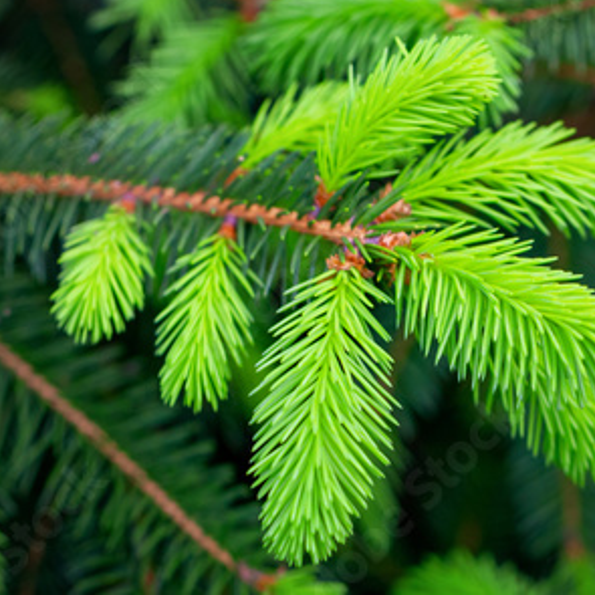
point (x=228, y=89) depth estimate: 314 mm
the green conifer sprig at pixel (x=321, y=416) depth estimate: 203 mm
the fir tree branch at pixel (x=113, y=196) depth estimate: 250 mm
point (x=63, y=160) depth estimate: 259 mm
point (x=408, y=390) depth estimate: 324 mm
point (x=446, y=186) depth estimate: 227 mm
